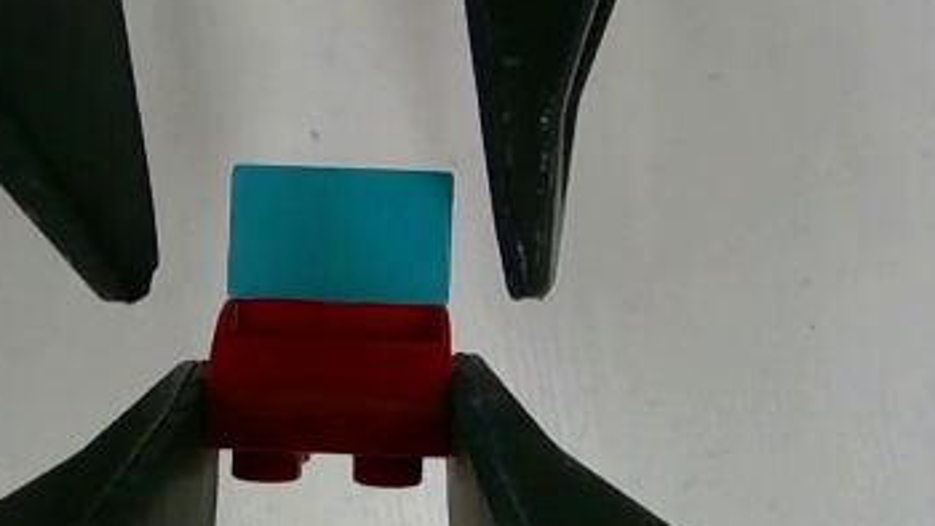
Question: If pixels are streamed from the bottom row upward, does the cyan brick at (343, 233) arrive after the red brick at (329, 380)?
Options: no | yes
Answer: yes

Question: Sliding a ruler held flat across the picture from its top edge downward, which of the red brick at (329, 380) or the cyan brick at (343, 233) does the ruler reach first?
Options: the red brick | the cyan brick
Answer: the cyan brick

